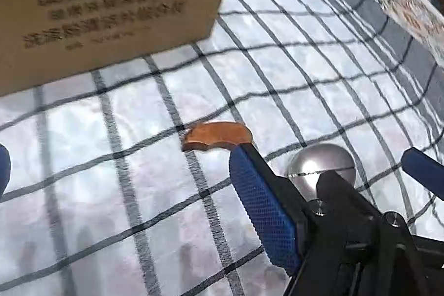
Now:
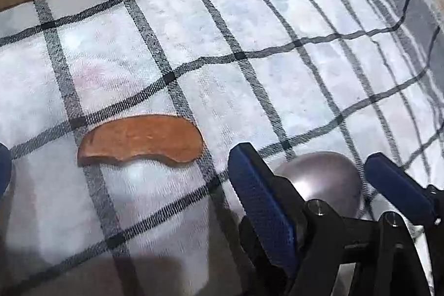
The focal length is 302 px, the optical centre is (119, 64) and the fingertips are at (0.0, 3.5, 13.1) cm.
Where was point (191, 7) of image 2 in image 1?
[241, 63]
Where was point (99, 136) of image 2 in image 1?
[195, 132]
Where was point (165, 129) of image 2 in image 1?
[231, 129]
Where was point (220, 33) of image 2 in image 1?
[259, 79]
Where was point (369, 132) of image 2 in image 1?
[365, 141]
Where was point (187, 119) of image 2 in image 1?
[243, 125]
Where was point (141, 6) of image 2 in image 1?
[211, 62]
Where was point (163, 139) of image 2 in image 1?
[230, 135]
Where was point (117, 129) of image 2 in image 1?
[203, 129]
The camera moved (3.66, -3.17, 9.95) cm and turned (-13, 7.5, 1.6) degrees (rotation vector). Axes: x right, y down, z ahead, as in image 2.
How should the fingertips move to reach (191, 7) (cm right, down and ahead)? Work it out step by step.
Match in image 1: (241, 63)
Lens distortion: too large to triangulate
Estimated depth ≈ 18.3 cm
Right of the camera ≈ 4.5 cm
Down from the camera ≈ -3.6 cm
Offset = (right, down, depth) − fingertips = (4.5, -3.6, 18.3) − (0.0, 3.5, 13.1) = (4.5, -7.1, 5.2) cm
Between the fingers? no
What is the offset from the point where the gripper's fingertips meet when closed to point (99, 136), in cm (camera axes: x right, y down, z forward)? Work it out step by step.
Match in image 1: (195, 132)
Lens distortion: small
With the camera's turn undone = (195, 132) rotated by (13, -7.5, -1.6) degrees = (153, 60)
Parallax in y = 60 − 136 = -76 px
Pixels from centre = 60 − 64 = -4 px
Depth = (focal length × move down − pixels from centre × move ahead) ÷ parallax = (302 × (-3.17) − (-4) × 9.95) ÷ (-76) = (-957.34 − (-39.8)) ÷ (-76) = -917.54 ÷ (-76) = 12.1 cm
Right of the camera = (x − centre x) × depth ÷ focal length = (99 − 119) × 12.1 ÷ 302 = -0.8 cm
Down from the camera = (y − centre y) × depth ÷ focal length = (136 − 64) × 12.1 ÷ 302 = 2.9 cm
Offset = (right, down, depth) − fingertips = (-0.8, 2.9, 12.1) − (0.0, 3.5, 13.1) = (-0.8, -0.6, -1.0) cm
Between the fingers? yes
